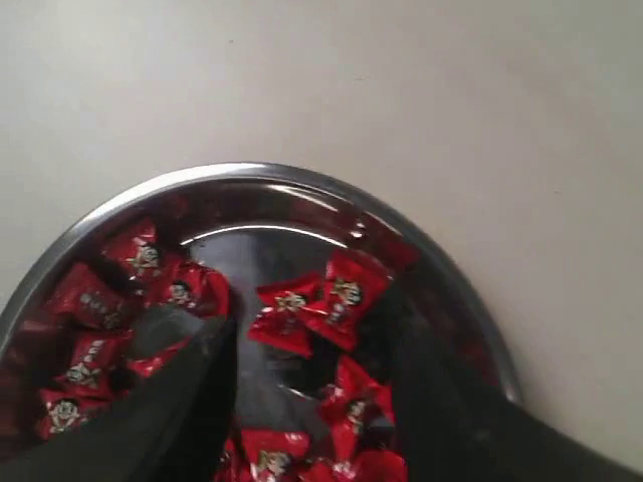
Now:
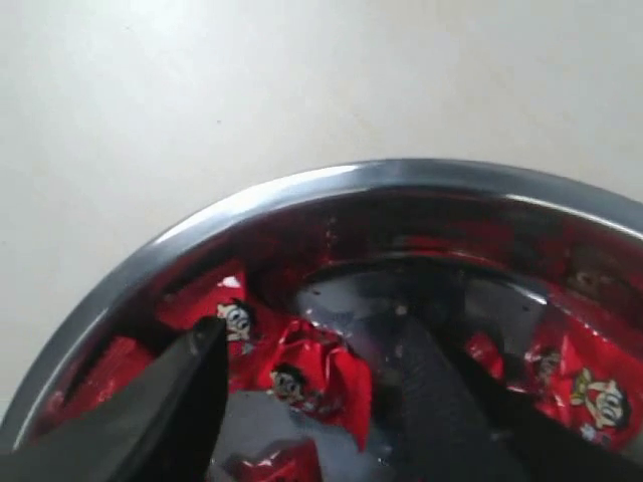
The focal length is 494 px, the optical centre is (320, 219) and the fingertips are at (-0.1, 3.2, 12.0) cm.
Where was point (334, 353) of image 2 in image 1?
[208, 274]
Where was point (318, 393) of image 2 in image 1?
[198, 297]
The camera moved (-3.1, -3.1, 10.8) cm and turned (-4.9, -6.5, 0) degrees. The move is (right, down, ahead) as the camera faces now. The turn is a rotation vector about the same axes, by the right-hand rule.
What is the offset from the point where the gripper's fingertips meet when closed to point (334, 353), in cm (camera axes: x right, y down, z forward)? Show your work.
Same point in image 1: (208, 274)
Lens distortion: small
With the camera's turn undone = (208, 274) rotated by (4.9, 6.5, 0) degrees = (266, 231)
Parallax in y = 231 - 353 = -122 px
Pixels from centre = 231 - 219 = 12 px
Depth = (focal length × move down - pixels from centre × move ahead) / parallax = (494 × (-3.1) - 12 × 10.8) / (-122) = (-1531.4 - 129.6) / (-122) = -1661 / (-122) = 13.6 cm
Right of the camera = (x - centre x) × depth / focal length = (334 - 320) × 13.6 / 494 = 0.4 cm
Down from the camera = (y - centre y) × depth / focal length = (353 - 219) × 13.6 / 494 = 3.7 cm
From the fingertips = (right, down, depth) - fingertips = (0.4, 3.7, 13.6) - (-0.1, 3.2, 12.0) = (0.5, 0.5, 1.6) cm
Between the fingers? maybe
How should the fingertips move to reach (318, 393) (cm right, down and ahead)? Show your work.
Same point in image 1: (198, 297)
Lens distortion: small
With the camera's turn undone = (198, 297) rotated by (4.9, 6.5, 0) degrees = (257, 253)
Parallax in y = 253 - 393 = -140 px
Pixels from centre = 253 - 219 = 34 px
Depth = (focal length × move down - pixels from centre × move ahead) / parallax = (494 × (-3.1) - 34 × 10.8) / (-140) = (-1531.4 - 367.2) / (-140) = -1898.6 / (-140) = 13.6 cm
Right of the camera = (x - centre x) × depth / focal length = (318 - 320) × 13.6 / 494 = -0.1 cm
Down from the camera = (y - centre y) × depth / focal length = (393 - 219) × 13.6 / 494 = 4.8 cm
From the fingertips = (right, down, depth) - fingertips = (-0.1, 4.8, 13.6) - (-0.1, 3.2, 12.0) = (0.0, 1.6, 1.6) cm
Between the fingers? no
